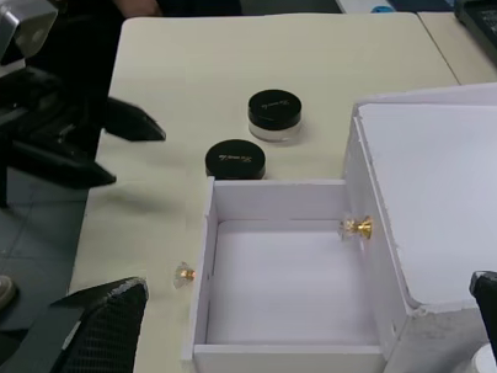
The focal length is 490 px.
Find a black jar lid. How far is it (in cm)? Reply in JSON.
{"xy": [273, 108], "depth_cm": 45.9}
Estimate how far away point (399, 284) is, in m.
0.226
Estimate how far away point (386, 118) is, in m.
0.300
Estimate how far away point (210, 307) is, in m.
0.342
